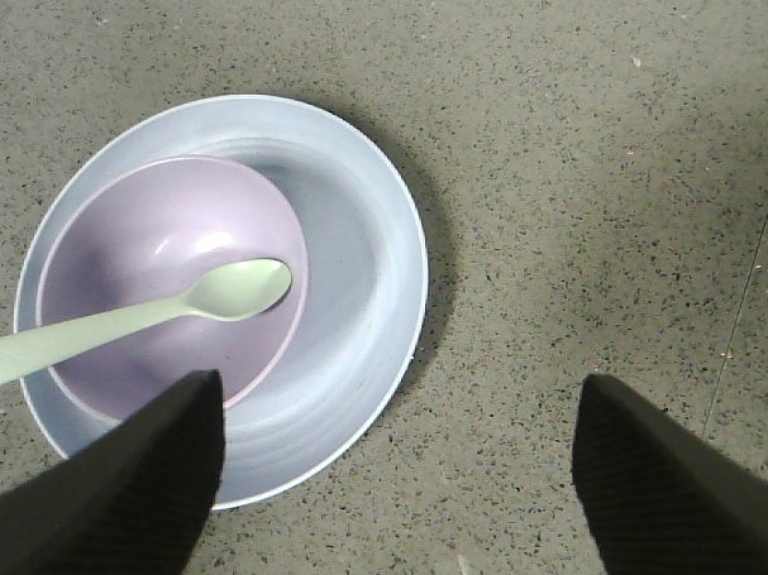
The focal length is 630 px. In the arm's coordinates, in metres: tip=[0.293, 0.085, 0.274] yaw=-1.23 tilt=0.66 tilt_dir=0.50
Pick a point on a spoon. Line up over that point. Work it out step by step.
Spoon: at (237, 291)
Spot straight below the gripper: (451, 430)
Gap right in the picture ≈ -0.111 m
Gap up in the picture ≈ 0.070 m
Picture right, in the arm's axes = (cos(yaw), sin(yaw)) = (cos(-1.23), sin(-1.23)) = (0.334, -0.942)
Picture up, in the arm's axes = (-sin(yaw), cos(yaw)) = (0.942, 0.334)
Move = gap right × picture right + gap up × picture up = -0.111 × (0.334, -0.942) + 0.070 × (0.942, 0.334) = (0.029, 0.128) m
Target = tip + move = (0.293, 0.085) + (0.029, 0.128) = (0.322, 0.213) m
Length of the move = √(0.029² + 0.128²) = 0.131 m
Lined up before moving (within 0.02 m)? 0.131 ≥ 0.02, so no
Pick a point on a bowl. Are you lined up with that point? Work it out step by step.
Bowl: at (335, 377)
Spot straight below the gripper: (451, 430)
Gap right in the picture ≈ -0.060 m
Gap up in the picture ≈ 0.026 m
Picture right, in the arm's axes = (cos(yaw), sin(yaw)) = (cos(-1.23), sin(-1.23)) = (0.334, -0.942)
Picture up, in the arm's axes = (-sin(yaw), cos(yaw)) = (0.942, 0.334)
Move = gap right × picture right + gap up × picture up = -0.060 × (0.334, -0.942) + 0.026 × (0.942, 0.334) = (0.004, 0.065) m
Target = tip + move = (0.293, 0.085) + (0.004, 0.065) = (0.297, 0.150) m
Length of the move = √(0.004² + 0.065²) = 0.065 m
Lined up (within 0.02 m)? 0.065 ≥ 0.02, so no
